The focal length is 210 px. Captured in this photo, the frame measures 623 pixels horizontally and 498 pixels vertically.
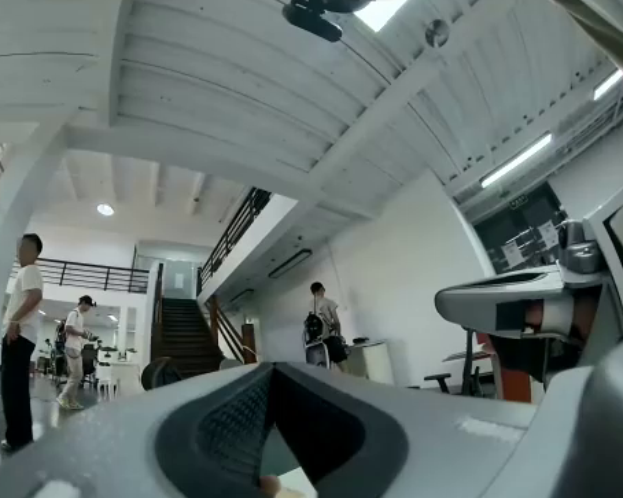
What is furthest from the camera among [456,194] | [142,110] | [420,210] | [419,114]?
[456,194]

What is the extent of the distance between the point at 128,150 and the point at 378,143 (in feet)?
7.72

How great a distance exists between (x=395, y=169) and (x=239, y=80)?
79.56 inches

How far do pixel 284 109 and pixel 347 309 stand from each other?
2.77 m

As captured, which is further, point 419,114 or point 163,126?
point 419,114

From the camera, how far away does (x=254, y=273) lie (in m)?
4.45

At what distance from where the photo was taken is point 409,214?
2.65 meters

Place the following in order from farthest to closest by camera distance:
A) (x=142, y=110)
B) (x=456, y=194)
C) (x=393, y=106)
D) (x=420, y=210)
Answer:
(x=456, y=194) → (x=420, y=210) → (x=393, y=106) → (x=142, y=110)

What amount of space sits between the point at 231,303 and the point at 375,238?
411.7 cm

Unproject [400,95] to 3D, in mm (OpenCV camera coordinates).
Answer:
(778, -1262, 1495)

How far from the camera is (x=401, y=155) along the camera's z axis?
2318 millimetres

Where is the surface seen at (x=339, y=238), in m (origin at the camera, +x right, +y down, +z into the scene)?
(0.476, -0.186, 3.534)

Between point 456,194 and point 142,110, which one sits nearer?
point 142,110

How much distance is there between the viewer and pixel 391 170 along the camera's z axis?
8.290 feet

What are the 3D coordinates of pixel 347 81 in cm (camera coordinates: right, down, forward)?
(34.7, -135.6, 146.2)

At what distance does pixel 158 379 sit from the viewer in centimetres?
47.8

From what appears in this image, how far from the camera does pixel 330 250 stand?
3661 mm

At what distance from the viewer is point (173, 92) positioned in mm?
1140

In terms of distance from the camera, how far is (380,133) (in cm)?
200.0

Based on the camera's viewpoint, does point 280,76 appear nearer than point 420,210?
Yes

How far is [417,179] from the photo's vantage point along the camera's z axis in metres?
2.61

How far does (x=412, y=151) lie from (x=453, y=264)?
4.398 ft

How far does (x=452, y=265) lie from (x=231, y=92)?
2.70 meters
